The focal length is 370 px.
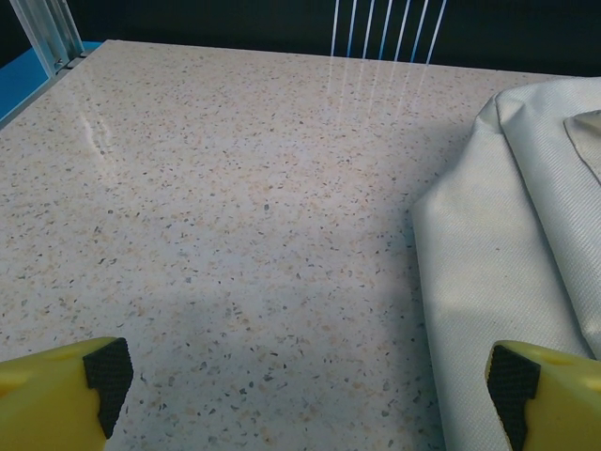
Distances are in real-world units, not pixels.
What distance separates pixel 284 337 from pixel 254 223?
0.257ft

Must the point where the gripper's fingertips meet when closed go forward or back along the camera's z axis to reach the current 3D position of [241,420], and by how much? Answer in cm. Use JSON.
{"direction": "forward", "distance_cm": 5.9}

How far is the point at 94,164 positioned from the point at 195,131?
3.12 inches

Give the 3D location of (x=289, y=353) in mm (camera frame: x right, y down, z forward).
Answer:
(-5, 61, 173)

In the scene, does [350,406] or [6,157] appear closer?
[350,406]

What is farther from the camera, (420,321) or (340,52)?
(340,52)

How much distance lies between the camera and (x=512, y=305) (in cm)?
15.0

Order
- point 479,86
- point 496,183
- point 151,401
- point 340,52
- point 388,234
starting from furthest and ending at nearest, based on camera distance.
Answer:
point 340,52 > point 479,86 > point 388,234 > point 496,183 > point 151,401

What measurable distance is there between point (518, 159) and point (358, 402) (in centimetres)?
14.2

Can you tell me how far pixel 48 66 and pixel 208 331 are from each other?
0.395 m

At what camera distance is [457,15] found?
384 mm

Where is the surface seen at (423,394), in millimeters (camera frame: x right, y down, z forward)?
(55, 75, 162)

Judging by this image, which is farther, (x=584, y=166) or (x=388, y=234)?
(x=388, y=234)

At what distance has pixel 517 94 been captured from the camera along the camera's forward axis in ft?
0.665

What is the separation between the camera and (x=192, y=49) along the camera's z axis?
405mm

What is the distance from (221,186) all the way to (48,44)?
32.0cm

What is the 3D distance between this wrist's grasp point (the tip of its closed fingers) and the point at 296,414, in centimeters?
7.7

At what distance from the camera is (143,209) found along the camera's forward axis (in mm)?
234

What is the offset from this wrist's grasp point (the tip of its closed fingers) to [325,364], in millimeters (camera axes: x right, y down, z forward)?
(10, 30, 77)

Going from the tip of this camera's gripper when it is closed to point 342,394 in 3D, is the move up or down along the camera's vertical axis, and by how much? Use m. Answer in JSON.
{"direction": "down", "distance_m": 0.040}

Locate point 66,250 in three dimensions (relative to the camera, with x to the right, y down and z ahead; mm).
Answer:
(-135, 15, 209)

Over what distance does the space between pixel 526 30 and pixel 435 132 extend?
0.202 m

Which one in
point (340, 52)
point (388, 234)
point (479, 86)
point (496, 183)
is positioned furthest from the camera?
point (340, 52)

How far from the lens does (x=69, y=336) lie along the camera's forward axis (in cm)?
17.4

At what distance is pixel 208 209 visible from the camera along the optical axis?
23.5 cm

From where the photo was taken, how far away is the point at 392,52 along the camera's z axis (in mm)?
414

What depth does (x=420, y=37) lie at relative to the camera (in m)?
0.402
